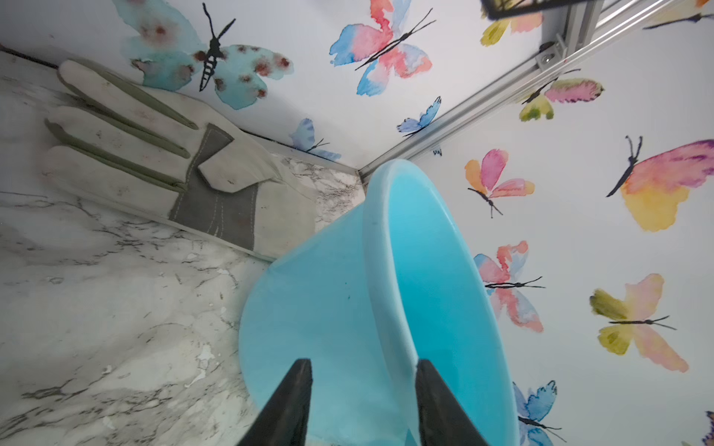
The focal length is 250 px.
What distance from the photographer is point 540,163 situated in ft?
1.382

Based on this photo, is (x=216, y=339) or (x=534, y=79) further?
(x=534, y=79)

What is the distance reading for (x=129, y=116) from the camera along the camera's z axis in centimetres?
20.6

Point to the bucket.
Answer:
[328, 309]

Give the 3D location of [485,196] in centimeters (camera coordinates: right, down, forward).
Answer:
(23.4, -5.4, 46.6)

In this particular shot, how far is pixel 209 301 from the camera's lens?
220mm

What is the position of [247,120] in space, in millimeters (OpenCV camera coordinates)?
(-146, -129, 324)

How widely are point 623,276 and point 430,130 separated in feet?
1.221

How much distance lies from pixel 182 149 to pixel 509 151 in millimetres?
482

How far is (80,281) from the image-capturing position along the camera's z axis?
16.3 cm

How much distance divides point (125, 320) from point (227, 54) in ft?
0.757

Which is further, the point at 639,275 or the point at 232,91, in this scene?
the point at 639,275

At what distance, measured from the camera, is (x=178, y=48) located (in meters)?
0.220

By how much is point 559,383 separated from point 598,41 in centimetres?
50.0

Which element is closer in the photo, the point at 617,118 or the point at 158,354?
the point at 158,354

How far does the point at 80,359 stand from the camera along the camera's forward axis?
15.2 centimetres

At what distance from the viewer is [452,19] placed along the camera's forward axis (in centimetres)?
29.5

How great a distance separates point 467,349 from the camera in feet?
0.840
